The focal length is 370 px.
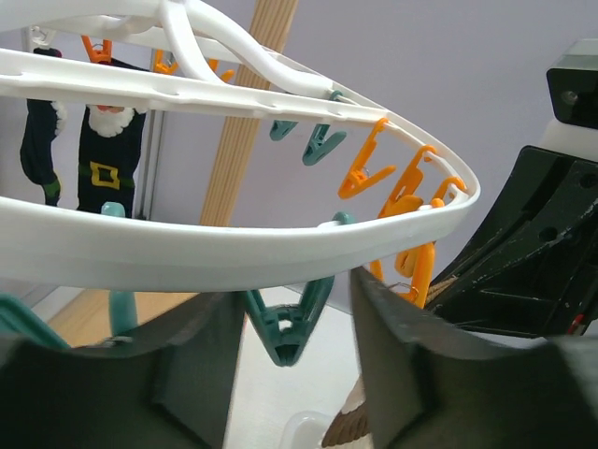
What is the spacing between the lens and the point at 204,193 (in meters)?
0.833

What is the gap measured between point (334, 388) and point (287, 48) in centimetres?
56.2

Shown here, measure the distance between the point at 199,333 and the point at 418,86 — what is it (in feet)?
2.029

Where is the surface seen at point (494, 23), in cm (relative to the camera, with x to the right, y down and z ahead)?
(31.6, -29.0, 52.3)

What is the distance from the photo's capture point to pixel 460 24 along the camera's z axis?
53.7 centimetres

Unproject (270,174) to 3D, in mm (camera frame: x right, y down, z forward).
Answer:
(-20, -101, 765)

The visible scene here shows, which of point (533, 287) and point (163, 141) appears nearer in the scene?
point (533, 287)

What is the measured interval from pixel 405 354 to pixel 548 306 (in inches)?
6.05

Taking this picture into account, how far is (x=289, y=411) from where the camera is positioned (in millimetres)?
541

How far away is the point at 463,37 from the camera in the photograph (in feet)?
1.784

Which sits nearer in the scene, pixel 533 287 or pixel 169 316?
pixel 169 316

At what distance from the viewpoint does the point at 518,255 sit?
172 millimetres

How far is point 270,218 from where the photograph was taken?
81.4cm

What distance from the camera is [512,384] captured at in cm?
4.0

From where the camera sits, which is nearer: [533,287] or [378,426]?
[378,426]

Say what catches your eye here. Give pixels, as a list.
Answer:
- teal peg [285, 331]

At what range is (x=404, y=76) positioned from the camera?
59.7cm

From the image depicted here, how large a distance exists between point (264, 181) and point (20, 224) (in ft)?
2.323
